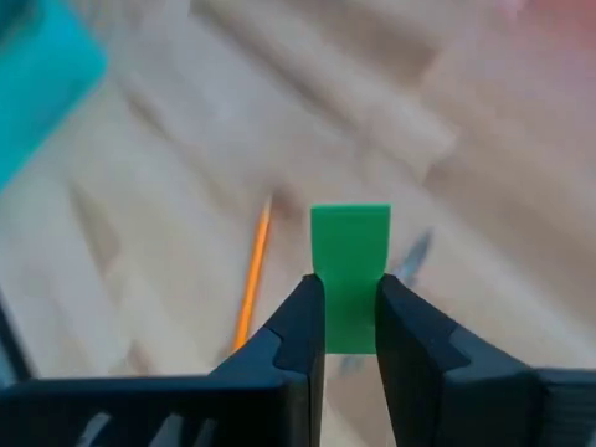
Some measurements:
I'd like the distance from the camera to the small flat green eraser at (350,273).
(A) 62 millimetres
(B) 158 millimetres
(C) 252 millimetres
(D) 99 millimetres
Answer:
D
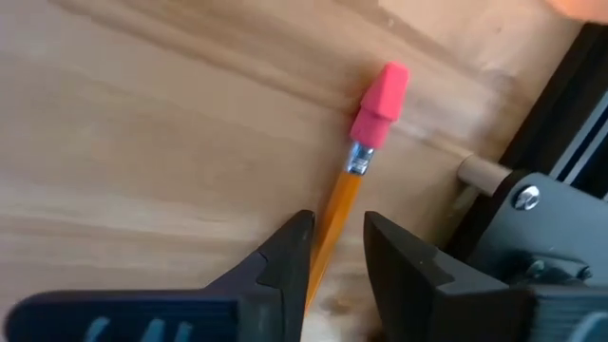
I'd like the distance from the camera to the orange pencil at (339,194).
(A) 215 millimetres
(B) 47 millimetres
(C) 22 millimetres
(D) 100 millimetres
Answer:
D
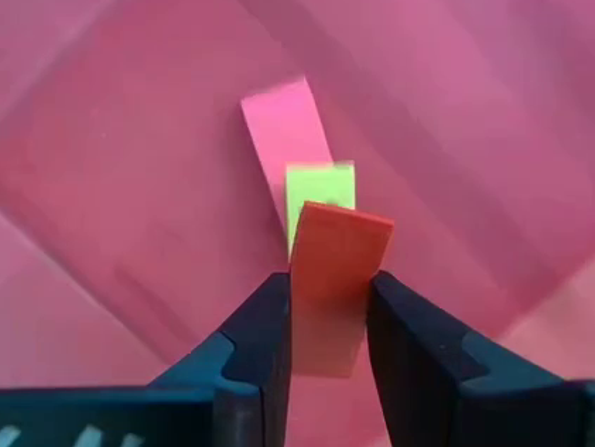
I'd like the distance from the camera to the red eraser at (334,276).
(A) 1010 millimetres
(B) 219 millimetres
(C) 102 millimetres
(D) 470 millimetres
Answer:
C
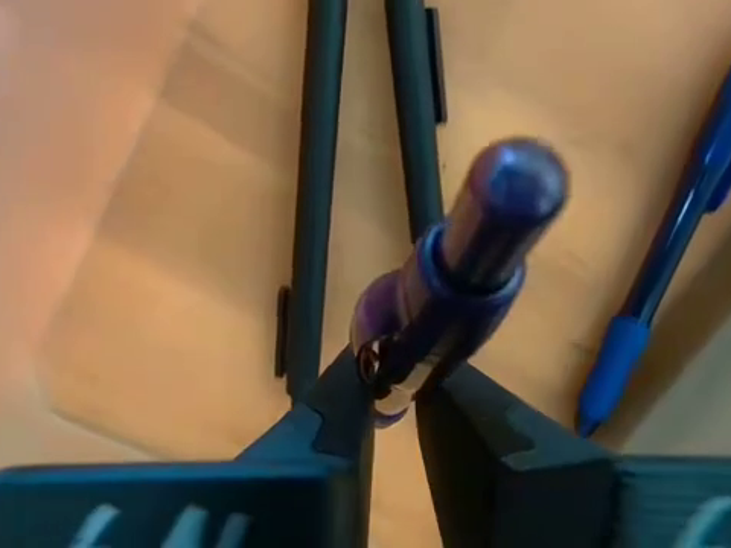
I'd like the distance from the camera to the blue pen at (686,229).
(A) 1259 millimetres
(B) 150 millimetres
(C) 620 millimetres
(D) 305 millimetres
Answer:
B
